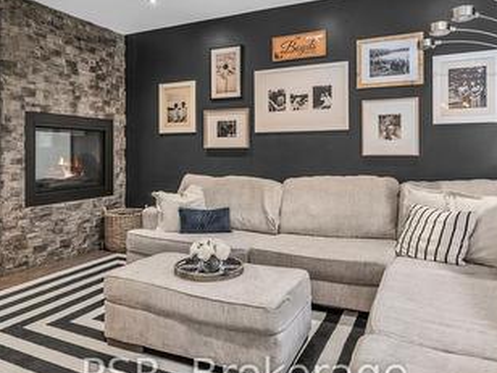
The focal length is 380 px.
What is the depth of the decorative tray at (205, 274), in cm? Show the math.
Endpoints: (173, 269), (243, 269)
Actual size ≈ 40.4 cm
Size in pixels = 243 − 173 = 70 px
Distance from the camera = focal length × actual size / size in pixels = 380 × 40.4 / 70 = 219.3 cm
